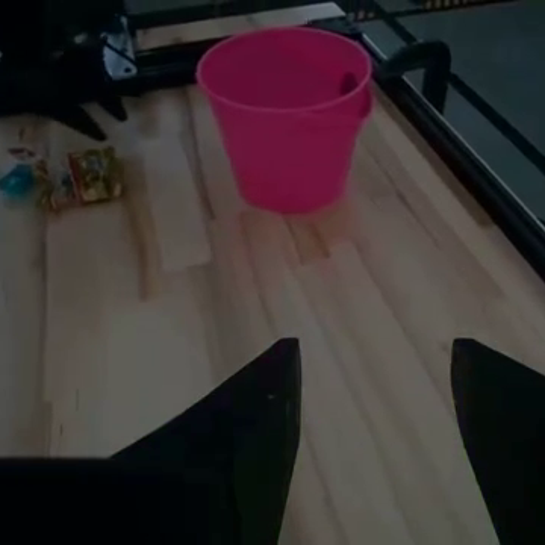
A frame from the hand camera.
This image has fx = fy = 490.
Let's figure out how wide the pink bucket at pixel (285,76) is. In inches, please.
5.1 in
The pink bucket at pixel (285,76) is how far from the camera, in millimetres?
474 mm
